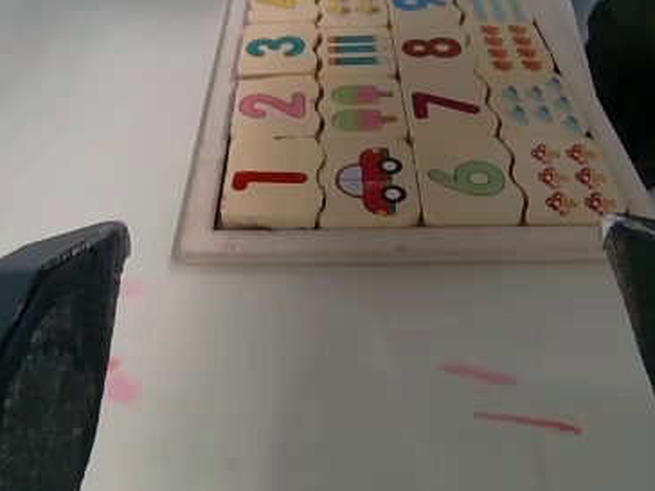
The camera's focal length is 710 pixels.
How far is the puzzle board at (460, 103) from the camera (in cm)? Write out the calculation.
Physical size ≈ 13.0 cm
Edge pixels: (206, 107), (598, 102)
Apparent size = √((598 - 206)² + (107 - 102)²) = 392 px
Distance from the camera = focal length · physical size / apparent size = 710 · 13.0 / 392 = 23.5 cm
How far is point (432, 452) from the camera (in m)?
0.15
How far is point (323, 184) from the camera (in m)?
0.20
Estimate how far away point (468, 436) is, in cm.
14.9
